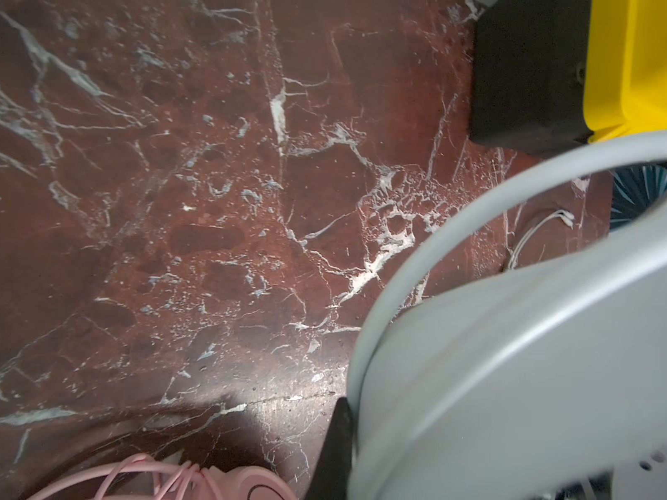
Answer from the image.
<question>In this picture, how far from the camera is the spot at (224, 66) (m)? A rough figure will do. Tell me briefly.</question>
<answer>The estimated depth of the spot at (224, 66) from the camera is 0.23 meters.</answer>
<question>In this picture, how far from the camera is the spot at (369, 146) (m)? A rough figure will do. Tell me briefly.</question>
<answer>The estimated depth of the spot at (369, 146) from the camera is 0.29 meters.</answer>
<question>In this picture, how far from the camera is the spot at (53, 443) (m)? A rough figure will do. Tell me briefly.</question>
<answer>The estimated depth of the spot at (53, 443) from the camera is 0.21 meters.</answer>
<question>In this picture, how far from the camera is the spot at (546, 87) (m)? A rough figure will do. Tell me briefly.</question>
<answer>The estimated depth of the spot at (546, 87) from the camera is 0.24 meters.</answer>
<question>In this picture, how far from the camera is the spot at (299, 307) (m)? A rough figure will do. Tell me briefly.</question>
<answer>The estimated depth of the spot at (299, 307) from the camera is 0.27 meters.</answer>
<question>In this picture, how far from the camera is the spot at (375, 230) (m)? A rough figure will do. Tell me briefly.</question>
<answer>The estimated depth of the spot at (375, 230) from the camera is 0.30 meters.</answer>
